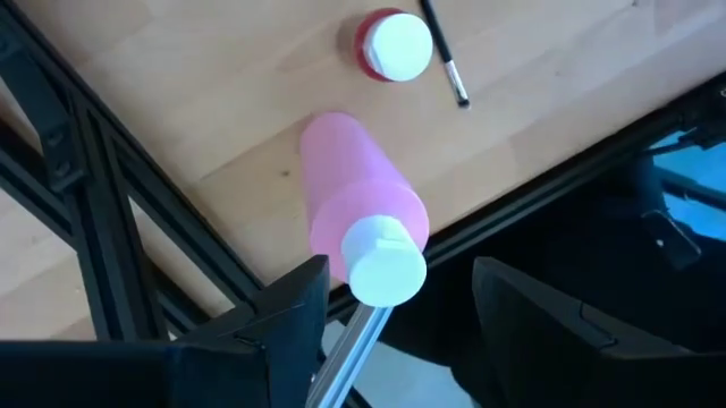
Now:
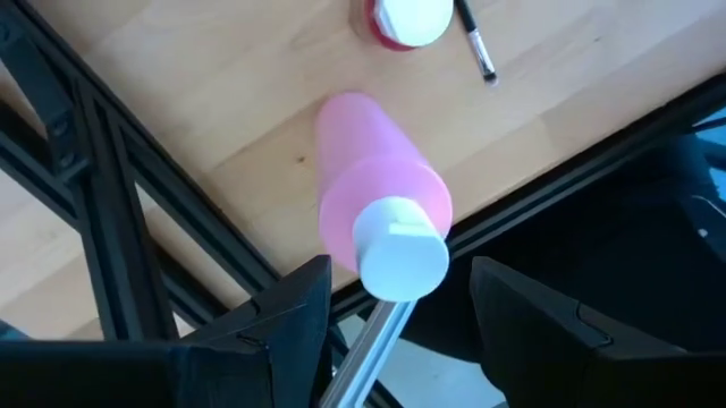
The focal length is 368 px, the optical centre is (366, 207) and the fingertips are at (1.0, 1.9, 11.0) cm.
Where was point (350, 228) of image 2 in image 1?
[340, 242]
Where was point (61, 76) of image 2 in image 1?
[58, 89]
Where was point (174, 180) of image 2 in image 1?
[161, 190]
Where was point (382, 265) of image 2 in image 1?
[370, 275]
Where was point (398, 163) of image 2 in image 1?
[382, 186]
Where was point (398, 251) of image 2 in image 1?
[384, 262]
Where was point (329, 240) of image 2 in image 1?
[319, 252]
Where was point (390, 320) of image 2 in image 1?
[369, 324]
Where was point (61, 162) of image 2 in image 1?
[57, 172]
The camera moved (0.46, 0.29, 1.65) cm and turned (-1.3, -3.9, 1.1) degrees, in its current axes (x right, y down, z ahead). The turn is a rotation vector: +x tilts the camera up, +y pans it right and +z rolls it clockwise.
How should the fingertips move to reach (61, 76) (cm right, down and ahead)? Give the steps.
Same point in image 1: (58, 89)
Lens distortion: small
With the camera's turn undone = (58, 89) rotated by (1.3, 3.9, -1.1) degrees = (94, 92)
Parallax in x = 94 - 61 = 33 px
Pixels from centre = 94 - 366 = -272 px
Depth = (focal length * move right - pixels from centre * move ahead) / parallax = (368 * 0.46 - (-272) * 1.65) / 33 = (169.28 - (-448.8)) / 33 = 618.08 / 33 = 18.7 cm
Right of the camera: about -15.7 cm
Down from the camera: about -6.8 cm
Offset = (right, down, depth) - fingertips = (-15.7, -6.8, 18.7) - (1.0, 1.9, 11.0) = (-16.7, -8.7, 7.7) cm
Would the fingertips close on that exact spot? no
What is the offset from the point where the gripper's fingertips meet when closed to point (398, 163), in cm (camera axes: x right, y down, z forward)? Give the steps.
Same point in image 1: (382, 186)
Lens distortion: small
With the camera's turn undone = (382, 186) rotated by (1.3, 3.9, -1.1) degrees = (407, 177)
Parallax in y = 177 - 163 = 14 px
Pixels from centre = 177 - 207 = -30 px
Depth = (focal length * move down - pixels from centre * move ahead) / parallax = (368 * 0.29 - (-30) * 1.65) / 14 = (106.72 - (-49.5)) / 14 = 156.22 / 14 = 11.2 cm
Right of the camera = (x - centre x) * depth / focal length = (398 - 366) * 11.2 / 368 = 1.0 cm
Down from the camera = (y - centre y) * depth / focal length = (163 - 207) * 11.2 / 368 = -1.3 cm
Offset = (right, down, depth) - fingertips = (1.0, -1.3, 11.2) - (1.0, 1.9, 11.0) = (0.0, -3.2, 0.2) cm
Would the fingertips close on that exact spot? no
